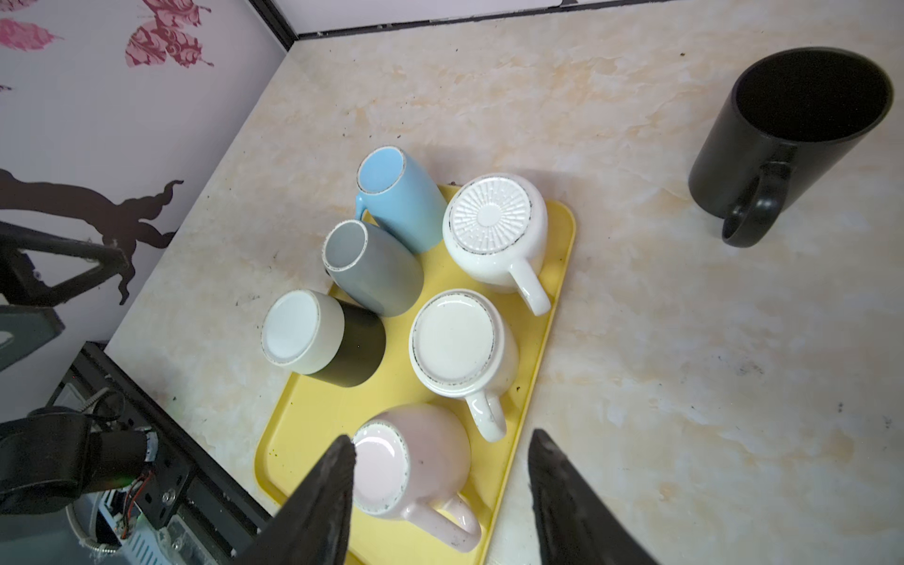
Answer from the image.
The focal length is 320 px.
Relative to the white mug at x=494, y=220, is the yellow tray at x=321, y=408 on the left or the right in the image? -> left
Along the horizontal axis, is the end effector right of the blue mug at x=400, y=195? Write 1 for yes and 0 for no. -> 1
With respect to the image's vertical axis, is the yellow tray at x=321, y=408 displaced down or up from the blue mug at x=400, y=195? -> down
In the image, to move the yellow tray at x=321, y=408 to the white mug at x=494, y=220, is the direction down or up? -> up
